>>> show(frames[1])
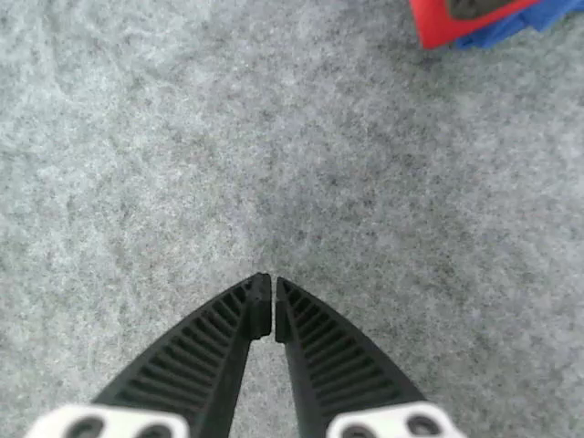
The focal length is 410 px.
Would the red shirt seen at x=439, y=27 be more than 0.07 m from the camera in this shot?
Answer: yes
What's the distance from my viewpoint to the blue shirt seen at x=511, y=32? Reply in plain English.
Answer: The range from the camera to the blue shirt seen at x=511, y=32 is 0.108 m.
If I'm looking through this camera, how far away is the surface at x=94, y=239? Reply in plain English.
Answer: The surface at x=94, y=239 lies at roughly 0.149 m from the camera.
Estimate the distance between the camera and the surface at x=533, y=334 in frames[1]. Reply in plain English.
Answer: The surface at x=533, y=334 in frames[1] lies at roughly 0.113 m from the camera.
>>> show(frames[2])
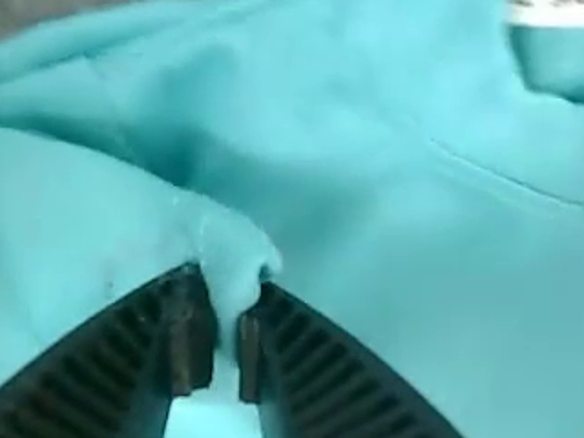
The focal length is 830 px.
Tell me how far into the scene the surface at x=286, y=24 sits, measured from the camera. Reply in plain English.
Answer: Looking through the camera, the surface at x=286, y=24 is about 0.143 m away.
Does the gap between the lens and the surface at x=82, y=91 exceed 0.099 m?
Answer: yes
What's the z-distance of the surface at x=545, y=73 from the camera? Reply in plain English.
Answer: The depth of the surface at x=545, y=73 is 0.148 m.
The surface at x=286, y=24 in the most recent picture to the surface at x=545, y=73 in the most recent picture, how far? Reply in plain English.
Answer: The estimated distance from the surface at x=545, y=73 in the most recent picture to the surface at x=286, y=24 in the most recent picture is 0.047 m.
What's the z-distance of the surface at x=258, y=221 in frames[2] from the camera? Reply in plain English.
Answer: The surface at x=258, y=221 in frames[2] appears at a camera distance of 0.154 m.
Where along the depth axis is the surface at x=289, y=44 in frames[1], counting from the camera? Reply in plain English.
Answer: From the lens, the surface at x=289, y=44 in frames[1] is about 0.133 m away.
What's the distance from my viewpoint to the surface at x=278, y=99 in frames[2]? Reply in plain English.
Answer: The distance between the lens and the surface at x=278, y=99 in frames[2] is 0.147 m.
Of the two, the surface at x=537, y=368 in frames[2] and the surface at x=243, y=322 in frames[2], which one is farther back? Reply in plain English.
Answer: Seen from the camera, of the surface at x=537, y=368 in frames[2] and the surface at x=243, y=322 in frames[2] the further one is the surface at x=537, y=368 in frames[2].
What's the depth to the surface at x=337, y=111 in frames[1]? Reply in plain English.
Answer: Seen from the camera, the surface at x=337, y=111 in frames[1] lies at a depth of 0.129 m.
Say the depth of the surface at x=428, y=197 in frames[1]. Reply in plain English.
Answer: The z-distance from the camera to the surface at x=428, y=197 in frames[1] is 0.121 m.
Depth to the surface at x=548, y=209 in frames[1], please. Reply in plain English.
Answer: The surface at x=548, y=209 in frames[1] lies at roughly 0.113 m from the camera.
